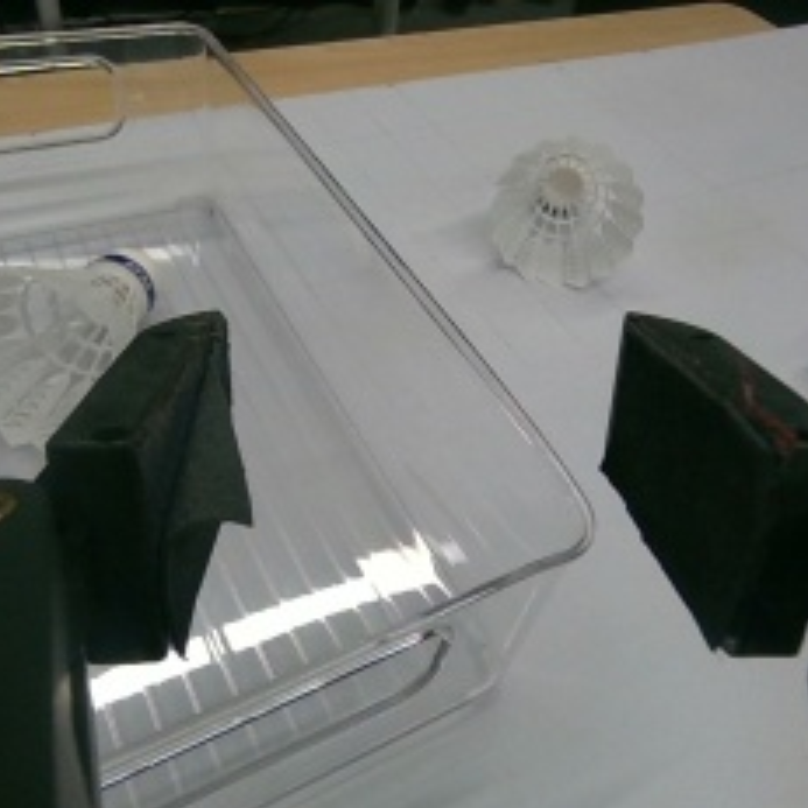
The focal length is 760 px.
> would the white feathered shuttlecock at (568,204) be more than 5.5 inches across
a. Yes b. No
b.
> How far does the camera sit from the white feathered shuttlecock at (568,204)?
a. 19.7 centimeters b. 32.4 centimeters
b.
